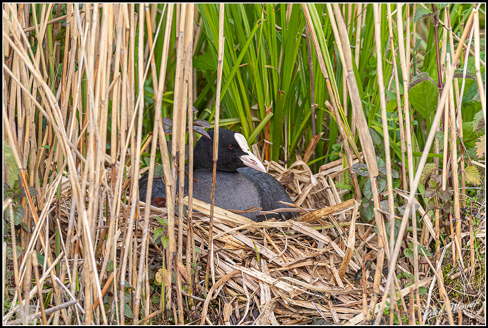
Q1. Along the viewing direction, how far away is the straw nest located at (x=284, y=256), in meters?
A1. 0.722 m

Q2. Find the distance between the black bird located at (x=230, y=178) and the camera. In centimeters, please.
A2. 83.8 cm

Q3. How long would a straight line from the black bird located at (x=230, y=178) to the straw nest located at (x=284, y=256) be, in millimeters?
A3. 152 mm

